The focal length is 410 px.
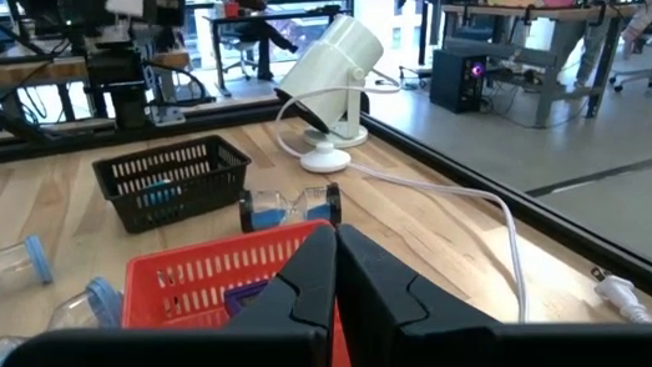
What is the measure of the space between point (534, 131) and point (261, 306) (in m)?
3.427

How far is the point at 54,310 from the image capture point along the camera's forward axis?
31.5cm

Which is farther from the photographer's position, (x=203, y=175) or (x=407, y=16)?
(x=407, y=16)

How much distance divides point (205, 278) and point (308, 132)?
0.388 meters

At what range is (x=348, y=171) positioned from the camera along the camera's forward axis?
0.547 metres

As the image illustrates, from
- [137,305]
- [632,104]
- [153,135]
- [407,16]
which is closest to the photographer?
[137,305]

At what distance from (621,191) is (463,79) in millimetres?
1480

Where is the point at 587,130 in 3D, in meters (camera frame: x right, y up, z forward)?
(1.938, 0.394, 3.098)

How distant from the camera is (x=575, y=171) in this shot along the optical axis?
2.469 metres

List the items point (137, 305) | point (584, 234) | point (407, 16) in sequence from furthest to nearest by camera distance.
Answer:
1. point (407, 16)
2. point (584, 234)
3. point (137, 305)

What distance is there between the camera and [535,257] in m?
0.376

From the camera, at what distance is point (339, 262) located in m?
0.089

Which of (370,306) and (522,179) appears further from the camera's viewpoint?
(522,179)

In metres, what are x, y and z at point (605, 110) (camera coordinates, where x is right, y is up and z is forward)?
(2.345, 0.615, 3.516)

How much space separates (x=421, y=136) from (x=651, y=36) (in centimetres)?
234.5

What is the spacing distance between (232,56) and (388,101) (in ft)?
4.943

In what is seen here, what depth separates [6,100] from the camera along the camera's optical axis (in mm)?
1370

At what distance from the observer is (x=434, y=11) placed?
389.8 centimetres

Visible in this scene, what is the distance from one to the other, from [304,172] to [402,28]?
14.432ft

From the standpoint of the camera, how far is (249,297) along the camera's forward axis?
0.953 ft

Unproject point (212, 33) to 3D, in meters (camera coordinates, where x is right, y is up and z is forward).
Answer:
(-0.980, 1.296, 3.418)

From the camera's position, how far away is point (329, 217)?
0.405 m

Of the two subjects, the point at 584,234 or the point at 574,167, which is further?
the point at 574,167
